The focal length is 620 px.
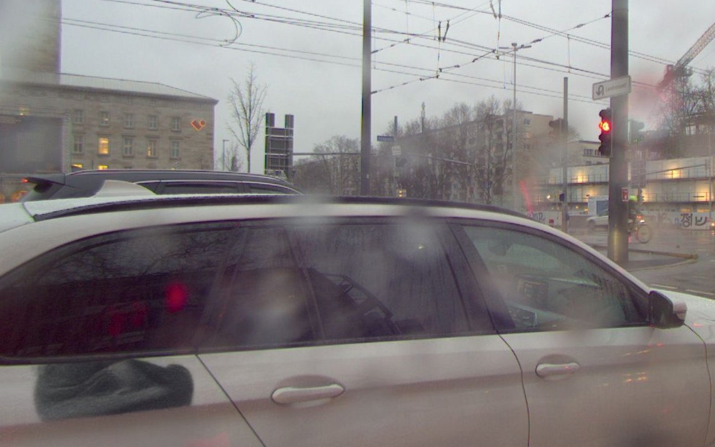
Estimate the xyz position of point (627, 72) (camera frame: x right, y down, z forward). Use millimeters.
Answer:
(6238, -3335, 13510)

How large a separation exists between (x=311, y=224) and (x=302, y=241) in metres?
0.07

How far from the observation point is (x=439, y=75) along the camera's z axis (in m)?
22.8

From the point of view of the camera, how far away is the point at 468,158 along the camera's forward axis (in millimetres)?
52506

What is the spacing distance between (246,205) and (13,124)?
54.0 metres

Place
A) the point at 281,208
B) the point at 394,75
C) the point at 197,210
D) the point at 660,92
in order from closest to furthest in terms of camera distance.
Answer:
the point at 197,210, the point at 281,208, the point at 660,92, the point at 394,75

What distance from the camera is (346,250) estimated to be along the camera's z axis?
229 centimetres

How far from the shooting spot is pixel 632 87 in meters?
13.6

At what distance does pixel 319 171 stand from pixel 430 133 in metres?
21.3

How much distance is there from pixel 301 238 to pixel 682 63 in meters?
13.9

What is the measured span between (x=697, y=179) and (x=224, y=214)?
8147cm

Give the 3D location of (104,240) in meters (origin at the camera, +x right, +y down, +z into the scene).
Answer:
(-0.75, 0.04, 1.94)

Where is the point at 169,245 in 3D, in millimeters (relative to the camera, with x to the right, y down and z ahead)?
(-599, 66, 2080)

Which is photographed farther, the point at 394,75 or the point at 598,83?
the point at 394,75

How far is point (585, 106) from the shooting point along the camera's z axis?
1446 centimetres

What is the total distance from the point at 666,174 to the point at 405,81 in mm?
64878

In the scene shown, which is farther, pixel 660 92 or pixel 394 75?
pixel 394 75

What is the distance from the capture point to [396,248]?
2308 mm

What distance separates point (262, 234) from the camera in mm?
2119

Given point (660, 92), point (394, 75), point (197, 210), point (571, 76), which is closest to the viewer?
point (197, 210)

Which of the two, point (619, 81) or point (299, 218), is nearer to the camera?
point (299, 218)

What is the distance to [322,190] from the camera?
8.56 ft

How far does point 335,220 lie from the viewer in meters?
2.26
